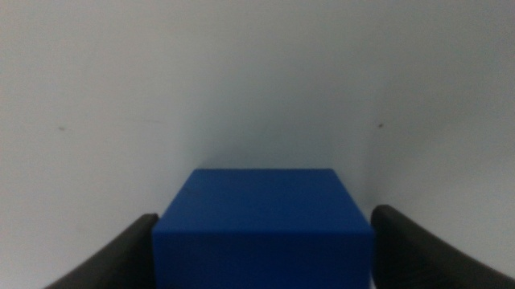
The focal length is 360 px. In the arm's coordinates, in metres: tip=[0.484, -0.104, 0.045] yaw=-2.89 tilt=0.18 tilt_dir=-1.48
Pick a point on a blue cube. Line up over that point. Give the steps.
Blue cube: pixel (260, 229)
Going straight down, the gripper lands at: (269, 239)
Error right in the picture ≈ -0.003 m
Error up in the picture ≈ 0.015 m
Picture right, in the arm's axes = (cos(yaw), sin(yaw)) = (cos(-2.89), sin(-2.89)) = (-0.969, -0.249)
Picture up, in the arm's axes = (-sin(yaw), cos(yaw)) = (0.249, -0.969)
Move = error right × picture right + error up × picture up = -0.003 × (-0.969, -0.249) + 0.015 × (0.249, -0.969) = (0.007, -0.014) m
Goal = tip + move = (0.484, -0.104) + (0.007, -0.014) = (0.491, -0.118) m
Length of the move = √(0.007² + (-0.014)²) = 0.016 m
Already lined up (within 0.02 m)? 0.016 < 0.02, so yes
